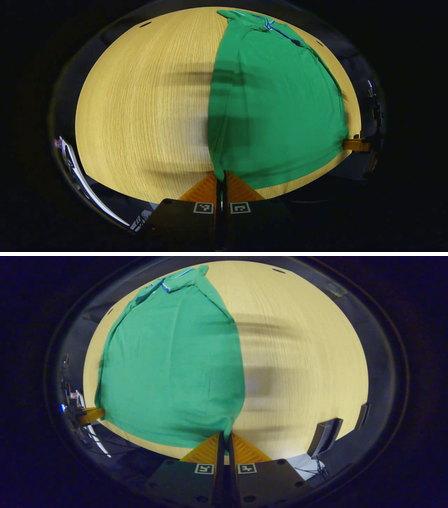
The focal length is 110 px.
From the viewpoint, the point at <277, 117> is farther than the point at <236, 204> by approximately 111 mm.
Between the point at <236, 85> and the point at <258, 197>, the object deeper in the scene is the point at <236, 85>.
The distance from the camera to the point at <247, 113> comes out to 172 mm.
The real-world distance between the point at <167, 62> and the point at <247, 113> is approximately 186 mm.
